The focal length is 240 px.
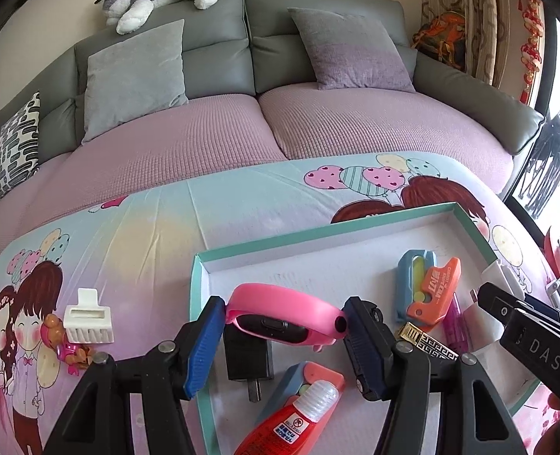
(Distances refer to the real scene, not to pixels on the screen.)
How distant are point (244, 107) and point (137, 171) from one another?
360mm

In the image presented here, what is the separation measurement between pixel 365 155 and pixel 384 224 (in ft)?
0.59

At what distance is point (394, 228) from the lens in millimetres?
226

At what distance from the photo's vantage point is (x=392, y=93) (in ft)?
2.06

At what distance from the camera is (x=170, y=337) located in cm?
17.4

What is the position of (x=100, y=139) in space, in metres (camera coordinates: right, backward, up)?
(-0.550, -0.534, 0.279)

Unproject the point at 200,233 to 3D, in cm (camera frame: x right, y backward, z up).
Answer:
(-8.8, -24.9, -0.6)

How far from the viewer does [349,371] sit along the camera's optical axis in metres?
0.15

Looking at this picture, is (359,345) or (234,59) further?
(234,59)

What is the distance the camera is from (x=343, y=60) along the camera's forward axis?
0.61 m

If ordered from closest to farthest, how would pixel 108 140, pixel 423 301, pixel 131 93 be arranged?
pixel 423 301 < pixel 108 140 < pixel 131 93

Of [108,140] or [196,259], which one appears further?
[108,140]

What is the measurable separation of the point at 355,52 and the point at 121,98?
2.535 feet

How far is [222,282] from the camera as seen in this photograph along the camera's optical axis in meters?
0.21

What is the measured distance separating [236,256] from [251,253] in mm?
14

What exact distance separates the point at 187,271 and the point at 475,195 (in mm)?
404

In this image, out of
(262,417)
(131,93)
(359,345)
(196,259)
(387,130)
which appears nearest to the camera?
(359,345)

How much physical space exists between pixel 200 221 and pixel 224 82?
0.70 m

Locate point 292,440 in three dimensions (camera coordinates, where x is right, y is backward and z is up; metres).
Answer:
(0.007, -0.089, -0.116)

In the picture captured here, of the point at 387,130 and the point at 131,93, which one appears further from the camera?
the point at 131,93

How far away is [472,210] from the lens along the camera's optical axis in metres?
0.25

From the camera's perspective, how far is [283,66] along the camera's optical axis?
2.333 ft

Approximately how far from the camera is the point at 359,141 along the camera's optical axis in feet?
1.37
